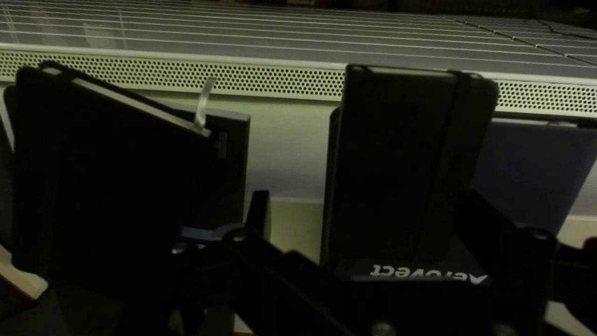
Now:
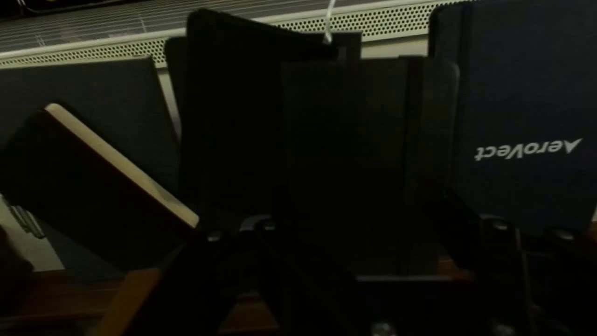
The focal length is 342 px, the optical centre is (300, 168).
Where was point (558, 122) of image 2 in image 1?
[463, 255]
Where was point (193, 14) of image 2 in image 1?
[25, 70]
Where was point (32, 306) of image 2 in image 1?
out of view
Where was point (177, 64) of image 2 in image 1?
[13, 119]
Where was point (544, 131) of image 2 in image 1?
[447, 261]
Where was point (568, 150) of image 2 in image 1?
[472, 284]
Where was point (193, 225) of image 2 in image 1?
[36, 294]
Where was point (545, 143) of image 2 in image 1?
[448, 273]
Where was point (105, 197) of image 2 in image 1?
out of view
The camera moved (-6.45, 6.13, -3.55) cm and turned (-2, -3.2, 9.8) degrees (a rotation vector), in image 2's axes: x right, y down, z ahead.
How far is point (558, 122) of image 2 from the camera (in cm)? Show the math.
Same point in image 1: (463, 255)
Lens distortion: small
Without the rotation = (463, 255) rotated by (2, 3.2, -9.8) degrees = (498, 214)
Disparity in y = 214 - 122 = 92 px
Pixels from centre = 214 - 168 = 46 px
Depth = (focal length * move down - pixels from centre * move ahead) / disparity = (342 * 6.13 - 46 * (-3.55)) / 92 = (2096.46 - (-163.3)) / 92 = 2259.76 / 92 = 24.6 cm
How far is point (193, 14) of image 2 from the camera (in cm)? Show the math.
Same point in image 1: (25, 70)
Lens distortion: small
Without the rotation = (25, 70) rotated by (2, 3.2, -9.8) degrees = (40, 107)
Disparity in x = 40 - 193 = -153 px
Pixels from centre = 40 - 300 = -260 px
Depth = (focal length * move right - pixels from centre * move ahead) / disparity = (342 * (-6.45) - (-260) * (-3.55)) / (-153) = (-2205.9 - 923) / (-153) = -3128.9 / (-153) = 20.5 cm
